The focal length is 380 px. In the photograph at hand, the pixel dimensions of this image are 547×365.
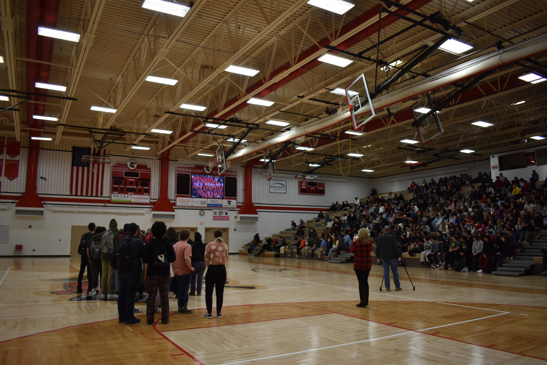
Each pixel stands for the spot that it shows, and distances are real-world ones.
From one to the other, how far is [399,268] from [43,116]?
1776 centimetres

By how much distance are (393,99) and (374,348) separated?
33.6 ft

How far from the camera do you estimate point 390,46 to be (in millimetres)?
11773

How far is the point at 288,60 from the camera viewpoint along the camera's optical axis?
12.6 meters

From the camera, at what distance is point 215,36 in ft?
38.9

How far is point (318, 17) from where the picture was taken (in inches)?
425

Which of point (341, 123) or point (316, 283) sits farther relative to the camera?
point (341, 123)

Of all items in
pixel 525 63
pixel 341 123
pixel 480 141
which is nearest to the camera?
pixel 525 63

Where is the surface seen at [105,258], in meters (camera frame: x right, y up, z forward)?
(-3.36, -1.52, 7.50)

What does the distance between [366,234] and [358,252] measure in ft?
1.39

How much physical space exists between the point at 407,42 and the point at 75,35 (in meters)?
9.62

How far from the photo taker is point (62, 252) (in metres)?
22.9

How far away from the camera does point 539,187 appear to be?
19.4 meters

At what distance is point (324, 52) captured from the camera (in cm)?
1095

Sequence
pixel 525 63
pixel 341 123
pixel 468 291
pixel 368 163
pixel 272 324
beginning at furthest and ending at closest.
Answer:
pixel 368 163 > pixel 341 123 > pixel 525 63 > pixel 468 291 > pixel 272 324

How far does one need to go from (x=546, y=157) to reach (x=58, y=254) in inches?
1160

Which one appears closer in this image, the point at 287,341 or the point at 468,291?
the point at 287,341

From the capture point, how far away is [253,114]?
19.7m

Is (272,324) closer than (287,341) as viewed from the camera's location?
No

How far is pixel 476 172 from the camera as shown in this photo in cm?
2664

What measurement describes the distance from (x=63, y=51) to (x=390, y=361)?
45.9 feet

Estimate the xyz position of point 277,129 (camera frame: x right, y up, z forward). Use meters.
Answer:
(0.25, 2.99, 21.34)

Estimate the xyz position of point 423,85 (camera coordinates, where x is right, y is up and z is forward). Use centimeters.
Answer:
(482, 311, 1210)
